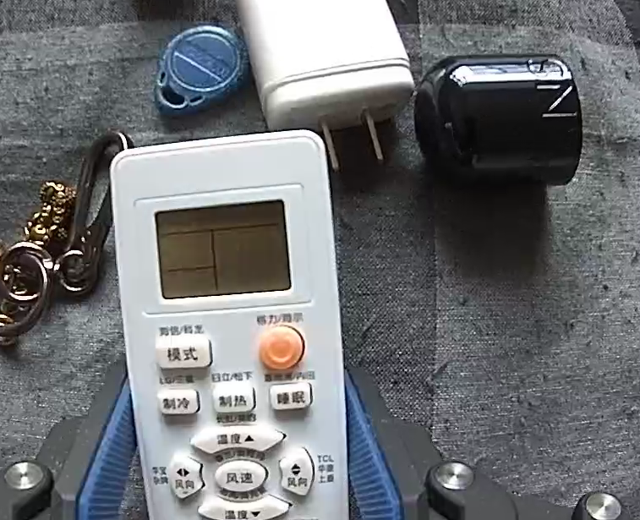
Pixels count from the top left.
Query: Please determine whether the white remote control at pixel (x=230, y=332) is closer to the camera than the white plug adapter at pixel (x=318, y=36).
Result: yes
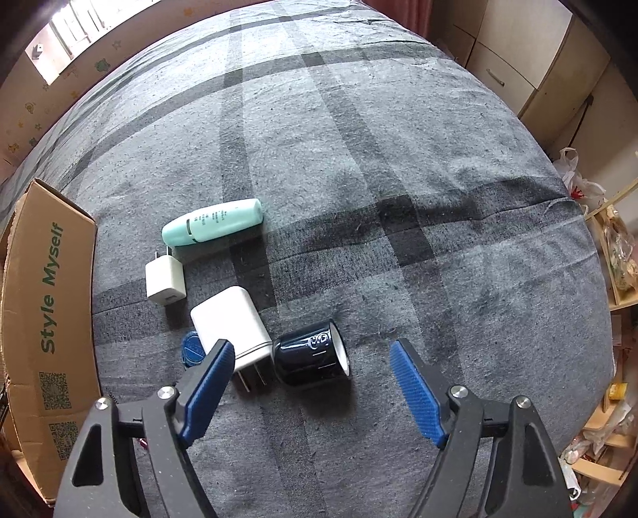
Query: Please determine whether point (x=394, y=142) is closer to the camera than point (x=293, y=403).
Result: no
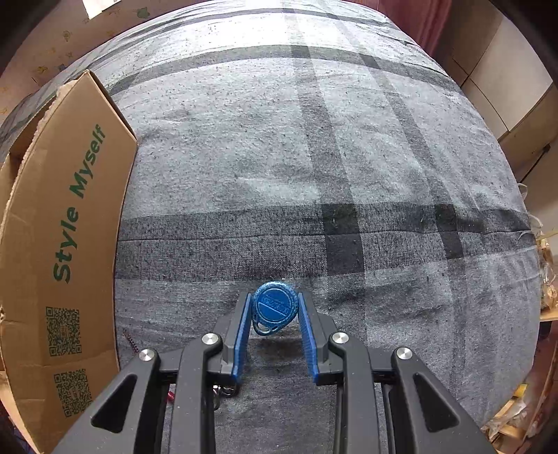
Query: Please determine whether the round blue key fob at pixel (x=275, y=309) is closer to the camera than the grey plaid bedcover at pixel (x=314, y=157).
Result: yes
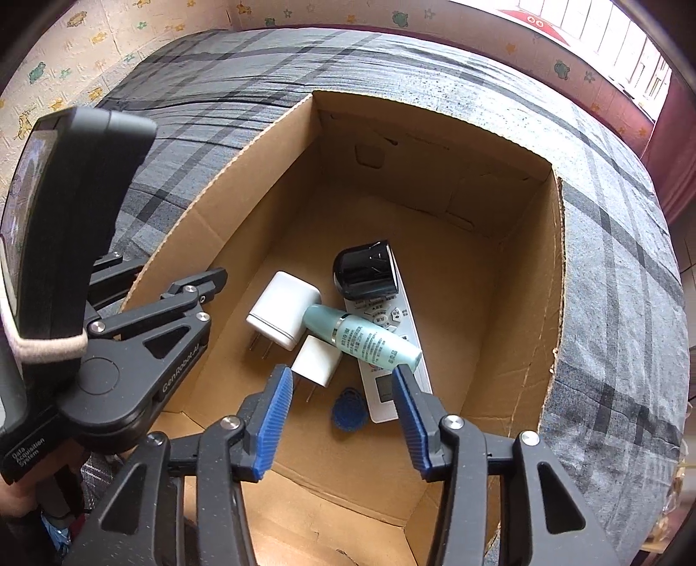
Query: Please determine whether the remote at pixel (x=408, y=323) is closer to the camera than point (x=308, y=73).
Result: yes
